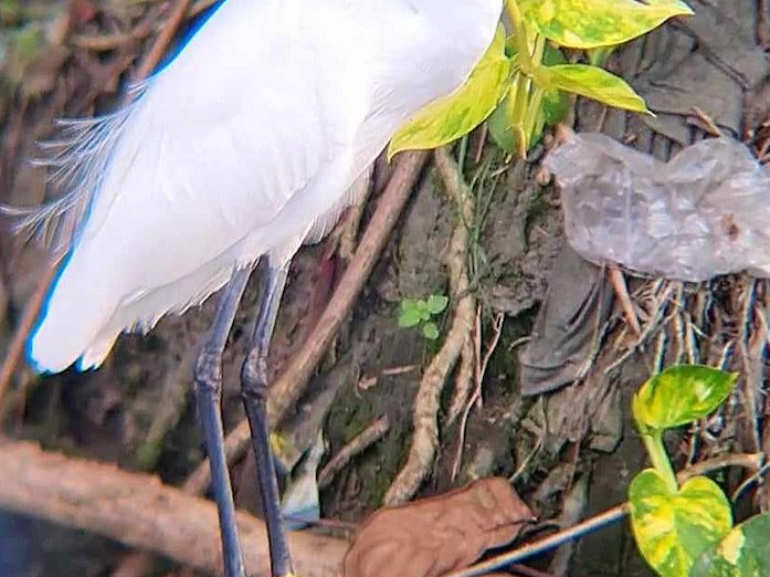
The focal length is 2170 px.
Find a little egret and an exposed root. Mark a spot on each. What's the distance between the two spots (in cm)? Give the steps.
Little egret: at (280, 159), depth ≈ 123.3 cm
Exposed root: at (446, 348), depth ≈ 159.8 cm
Gap in the image plane ≈ 17.1 cm
Depth gap = 159.8 - 123.3 = 36.5 cm
Distance = √(gap in the image plane² + depth gap²) = √(17.1² + 36.5²) = 40.3 cm
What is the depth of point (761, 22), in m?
1.541
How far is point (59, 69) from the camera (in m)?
1.756
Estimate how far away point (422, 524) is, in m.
1.516
